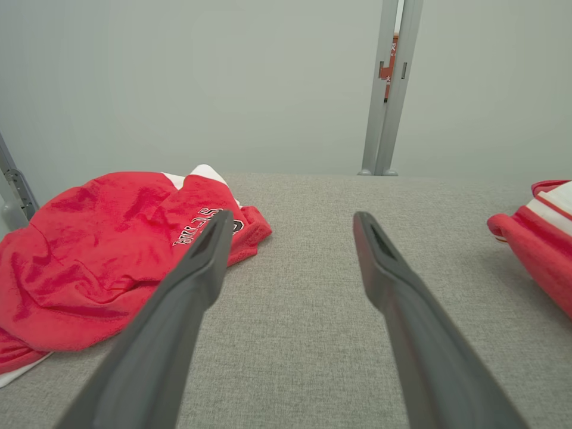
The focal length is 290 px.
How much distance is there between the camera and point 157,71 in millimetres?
632

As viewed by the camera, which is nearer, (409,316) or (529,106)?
(409,316)

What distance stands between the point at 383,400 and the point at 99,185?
347mm

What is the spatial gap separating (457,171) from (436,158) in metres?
0.07

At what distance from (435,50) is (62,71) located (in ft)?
2.73

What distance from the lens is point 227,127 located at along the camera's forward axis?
0.70 meters

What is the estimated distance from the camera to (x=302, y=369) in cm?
19.2

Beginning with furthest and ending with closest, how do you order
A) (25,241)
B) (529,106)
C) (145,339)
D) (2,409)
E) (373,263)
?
(529,106) > (25,241) > (2,409) > (373,263) > (145,339)

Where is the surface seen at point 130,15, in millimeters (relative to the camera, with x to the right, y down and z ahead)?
(-324, -415, 574)

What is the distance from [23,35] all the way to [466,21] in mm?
947

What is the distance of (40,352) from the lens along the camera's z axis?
193mm

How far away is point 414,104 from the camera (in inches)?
26.11

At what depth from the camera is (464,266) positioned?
26.3 cm

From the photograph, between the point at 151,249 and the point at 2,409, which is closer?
the point at 2,409

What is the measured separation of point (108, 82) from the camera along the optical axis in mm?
646

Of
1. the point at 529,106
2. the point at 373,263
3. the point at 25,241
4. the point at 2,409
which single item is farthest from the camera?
the point at 529,106

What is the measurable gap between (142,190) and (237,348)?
230 millimetres

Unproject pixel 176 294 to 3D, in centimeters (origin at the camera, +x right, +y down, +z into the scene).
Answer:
(-2.7, 1.9, 7.0)

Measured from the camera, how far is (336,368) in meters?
0.19

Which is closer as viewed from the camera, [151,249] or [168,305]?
[168,305]

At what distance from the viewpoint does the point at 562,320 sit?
215mm

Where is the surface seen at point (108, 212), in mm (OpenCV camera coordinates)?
(-196, -2, 317)
